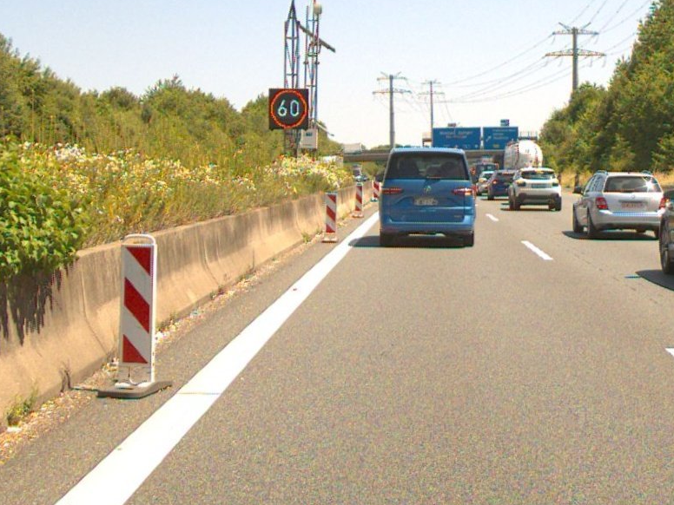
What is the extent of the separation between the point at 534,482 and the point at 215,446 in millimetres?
1872

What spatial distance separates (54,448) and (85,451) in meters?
0.21

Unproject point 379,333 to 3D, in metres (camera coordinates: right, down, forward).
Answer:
(0.40, 0.71, 12.90)

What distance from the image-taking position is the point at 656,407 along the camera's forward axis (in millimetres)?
8971

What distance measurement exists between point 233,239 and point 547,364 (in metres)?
9.05

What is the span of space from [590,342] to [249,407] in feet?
14.0

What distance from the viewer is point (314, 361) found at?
36.0ft

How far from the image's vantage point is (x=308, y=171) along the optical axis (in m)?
37.9

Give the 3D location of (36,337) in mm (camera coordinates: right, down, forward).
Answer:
(-1976, 529, 9501)

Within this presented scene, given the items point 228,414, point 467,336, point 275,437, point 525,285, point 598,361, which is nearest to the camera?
point 275,437

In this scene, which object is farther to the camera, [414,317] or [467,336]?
[414,317]

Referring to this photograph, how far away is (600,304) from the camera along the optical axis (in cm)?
1546

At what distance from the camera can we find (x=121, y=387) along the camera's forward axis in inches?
376

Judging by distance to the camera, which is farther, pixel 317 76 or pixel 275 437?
pixel 317 76

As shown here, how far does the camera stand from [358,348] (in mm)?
12027

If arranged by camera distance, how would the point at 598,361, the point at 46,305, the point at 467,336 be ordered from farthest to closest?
1. the point at 467,336
2. the point at 598,361
3. the point at 46,305

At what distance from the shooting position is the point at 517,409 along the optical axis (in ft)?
29.3

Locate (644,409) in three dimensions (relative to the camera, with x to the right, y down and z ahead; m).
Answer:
(1.94, 0.95, 8.83)

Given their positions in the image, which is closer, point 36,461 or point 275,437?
point 36,461

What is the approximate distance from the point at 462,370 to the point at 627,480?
379 cm

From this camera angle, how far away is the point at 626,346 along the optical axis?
38.4 ft

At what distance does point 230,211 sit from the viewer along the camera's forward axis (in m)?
20.1

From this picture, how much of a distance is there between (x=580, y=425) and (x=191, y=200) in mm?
10219
